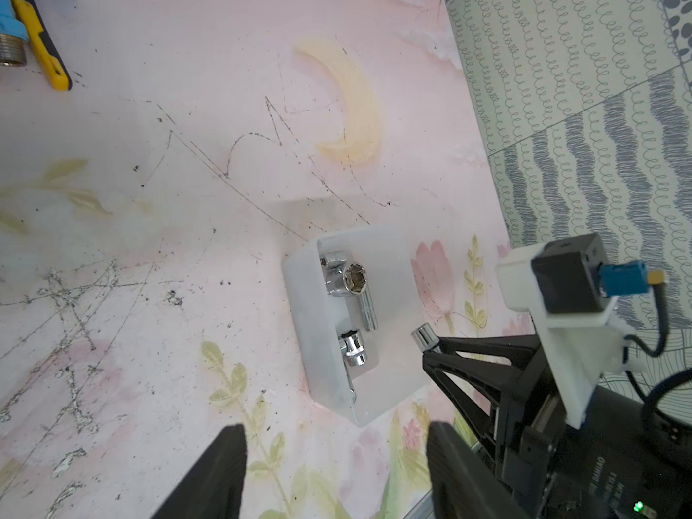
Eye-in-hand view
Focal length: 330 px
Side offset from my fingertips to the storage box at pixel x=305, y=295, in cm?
2.6 cm left
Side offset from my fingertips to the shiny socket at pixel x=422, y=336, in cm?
7.3 cm right
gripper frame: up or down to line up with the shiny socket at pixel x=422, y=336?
down
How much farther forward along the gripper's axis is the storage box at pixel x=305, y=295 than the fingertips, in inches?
7.0 in
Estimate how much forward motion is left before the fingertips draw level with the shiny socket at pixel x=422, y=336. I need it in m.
0.157 m
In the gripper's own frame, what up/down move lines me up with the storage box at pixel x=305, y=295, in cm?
7.0 cm down
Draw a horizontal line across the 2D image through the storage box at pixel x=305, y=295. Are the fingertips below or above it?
below
